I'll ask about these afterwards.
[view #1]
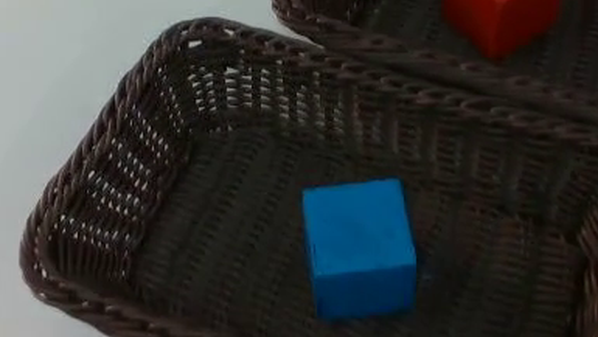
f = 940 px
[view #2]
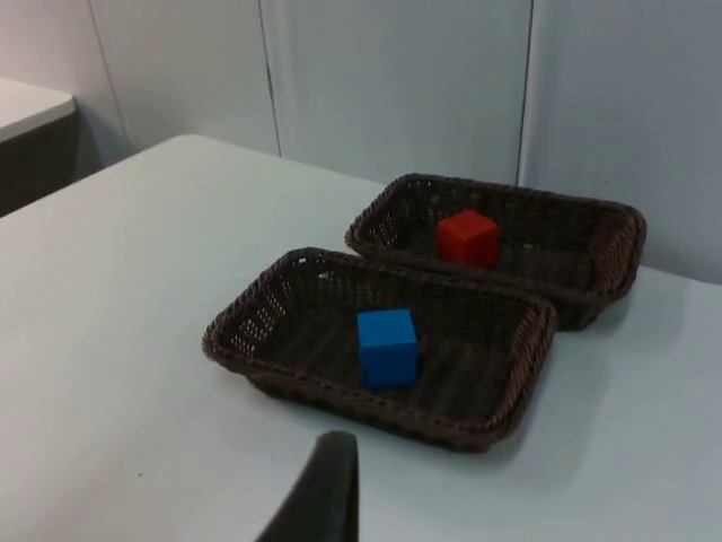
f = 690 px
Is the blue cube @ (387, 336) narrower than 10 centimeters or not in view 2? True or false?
true

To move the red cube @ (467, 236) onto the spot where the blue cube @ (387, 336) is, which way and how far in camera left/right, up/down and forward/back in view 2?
8.9 centimeters left / 9.7 centimeters down / 11.8 centimeters back

